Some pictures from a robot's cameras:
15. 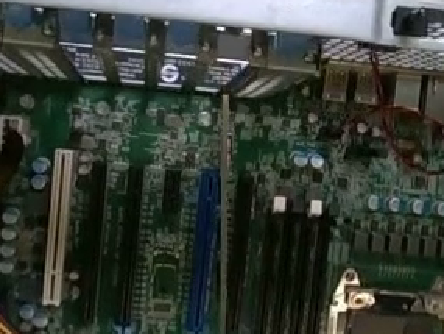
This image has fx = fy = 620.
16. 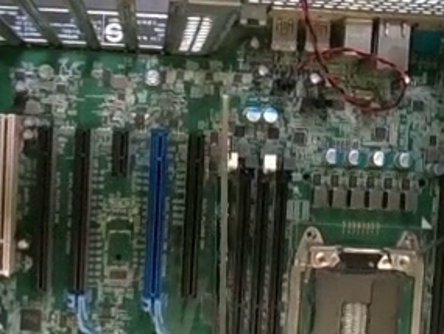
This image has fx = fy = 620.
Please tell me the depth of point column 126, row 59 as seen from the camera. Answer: That's 33.7 cm.
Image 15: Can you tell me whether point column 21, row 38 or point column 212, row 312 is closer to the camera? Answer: Point column 21, row 38 sits closer.
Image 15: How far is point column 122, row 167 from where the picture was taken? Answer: It's 34.6 cm away.
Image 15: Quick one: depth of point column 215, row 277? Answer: It's roughly 35.3 cm from the lens.
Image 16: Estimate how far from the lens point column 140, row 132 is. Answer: The depth is 33.8 cm.
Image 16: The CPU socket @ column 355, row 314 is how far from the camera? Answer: Somewhere near 35.4 cm.
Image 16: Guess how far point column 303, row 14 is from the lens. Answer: It's roughly 32.3 cm from the lens.
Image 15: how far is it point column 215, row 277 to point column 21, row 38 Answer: About 18.1 cm.
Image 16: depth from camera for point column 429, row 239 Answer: 36.0 cm.
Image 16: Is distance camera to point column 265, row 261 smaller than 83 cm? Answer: yes
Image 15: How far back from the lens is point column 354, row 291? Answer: 36.3 cm or so.
